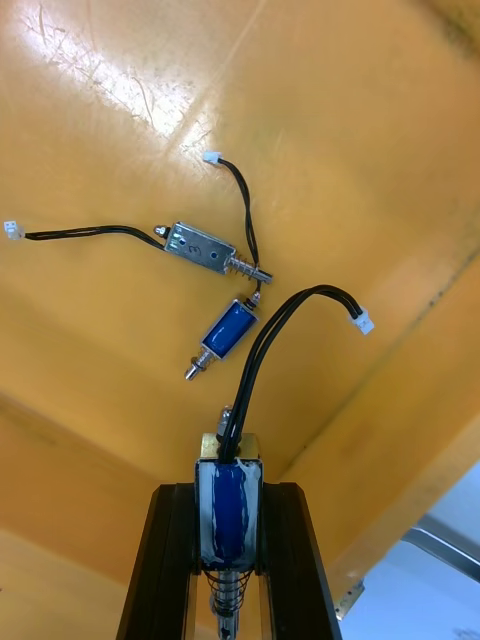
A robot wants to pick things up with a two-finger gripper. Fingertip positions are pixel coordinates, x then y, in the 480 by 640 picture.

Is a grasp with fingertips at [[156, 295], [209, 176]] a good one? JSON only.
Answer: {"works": true}

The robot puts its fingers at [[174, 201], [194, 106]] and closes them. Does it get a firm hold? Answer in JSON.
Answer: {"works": false, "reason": "misses"}

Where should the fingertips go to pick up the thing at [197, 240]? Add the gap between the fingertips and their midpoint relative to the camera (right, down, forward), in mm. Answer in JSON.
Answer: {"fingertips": [[157, 283], [256, 219]], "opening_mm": 57, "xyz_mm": [-12, -28, 189]}

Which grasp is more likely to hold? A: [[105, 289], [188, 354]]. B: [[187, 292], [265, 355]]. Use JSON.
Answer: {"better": "B", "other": "misses"}

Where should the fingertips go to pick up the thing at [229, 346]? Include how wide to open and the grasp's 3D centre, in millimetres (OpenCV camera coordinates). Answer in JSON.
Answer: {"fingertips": [[198, 302], [258, 344]], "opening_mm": 38, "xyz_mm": [-1, 7, 199]}

